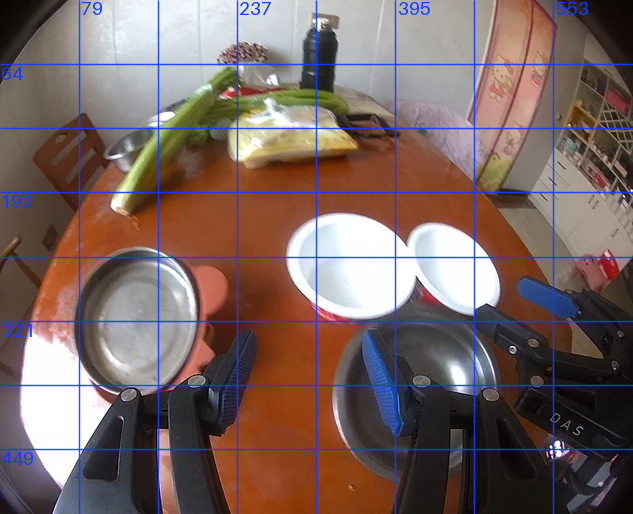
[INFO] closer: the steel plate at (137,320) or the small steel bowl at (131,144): steel plate
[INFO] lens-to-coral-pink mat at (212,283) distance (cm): 20
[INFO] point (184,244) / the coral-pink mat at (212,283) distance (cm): 11
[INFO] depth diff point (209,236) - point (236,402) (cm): 20
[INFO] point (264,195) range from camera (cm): 34
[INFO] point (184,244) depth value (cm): 27
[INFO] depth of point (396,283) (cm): 20
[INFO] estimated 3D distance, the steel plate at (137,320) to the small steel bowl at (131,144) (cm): 46
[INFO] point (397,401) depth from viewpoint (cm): 7
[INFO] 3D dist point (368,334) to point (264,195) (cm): 28
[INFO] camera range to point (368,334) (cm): 11
